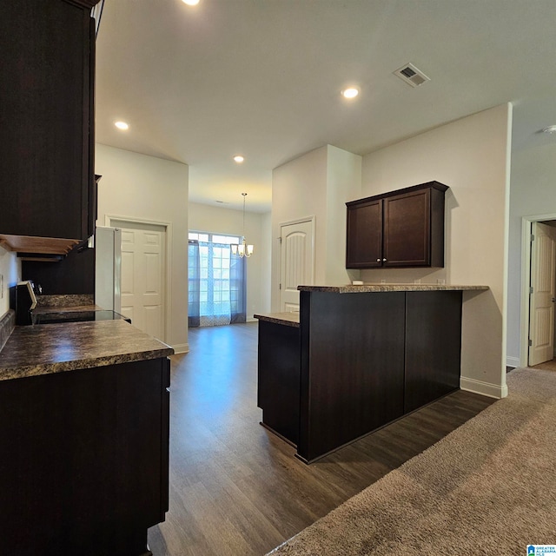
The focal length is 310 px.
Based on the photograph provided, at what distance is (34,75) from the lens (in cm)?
109

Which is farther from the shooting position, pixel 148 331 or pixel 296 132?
pixel 148 331

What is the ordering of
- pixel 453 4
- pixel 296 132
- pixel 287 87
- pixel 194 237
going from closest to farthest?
pixel 453 4 < pixel 287 87 < pixel 296 132 < pixel 194 237

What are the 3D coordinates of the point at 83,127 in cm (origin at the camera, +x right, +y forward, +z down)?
(-74, 118, -57)

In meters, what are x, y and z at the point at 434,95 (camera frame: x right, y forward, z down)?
(1.56, 3.10, -1.82)

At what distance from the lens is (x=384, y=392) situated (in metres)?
2.54

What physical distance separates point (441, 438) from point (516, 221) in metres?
3.72

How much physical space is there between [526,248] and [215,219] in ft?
21.2

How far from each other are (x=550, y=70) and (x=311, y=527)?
12.8 feet

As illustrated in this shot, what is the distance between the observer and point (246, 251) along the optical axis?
6.75 m

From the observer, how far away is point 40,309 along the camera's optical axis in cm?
280

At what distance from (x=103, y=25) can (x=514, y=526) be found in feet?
13.0

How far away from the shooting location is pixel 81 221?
1190 millimetres

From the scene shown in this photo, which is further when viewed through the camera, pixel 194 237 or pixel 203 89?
pixel 194 237

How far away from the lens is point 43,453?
108 cm

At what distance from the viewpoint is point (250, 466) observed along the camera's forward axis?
2.00 meters

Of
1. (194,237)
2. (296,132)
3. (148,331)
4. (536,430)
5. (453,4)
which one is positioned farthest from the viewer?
(194,237)

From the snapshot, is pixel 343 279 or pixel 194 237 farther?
pixel 194 237

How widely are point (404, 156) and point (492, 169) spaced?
1.13m

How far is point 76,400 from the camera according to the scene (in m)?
1.14

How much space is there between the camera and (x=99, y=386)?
1176 mm

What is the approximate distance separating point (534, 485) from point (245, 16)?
3.51m

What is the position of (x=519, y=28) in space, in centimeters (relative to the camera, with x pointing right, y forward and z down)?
(175, 226, -181)
